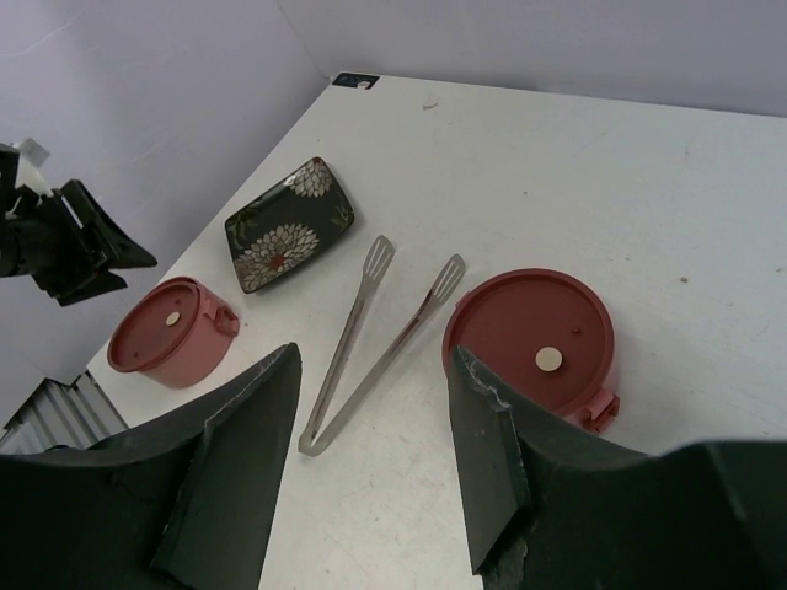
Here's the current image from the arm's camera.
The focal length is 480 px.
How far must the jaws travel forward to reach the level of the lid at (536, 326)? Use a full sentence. Along where the gripper points, the separation between its tips and the lid at (536, 326) is 168 millimeters.
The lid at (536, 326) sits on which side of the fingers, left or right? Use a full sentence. Relative to the end effector, the lid at (536, 326) falls on the right.
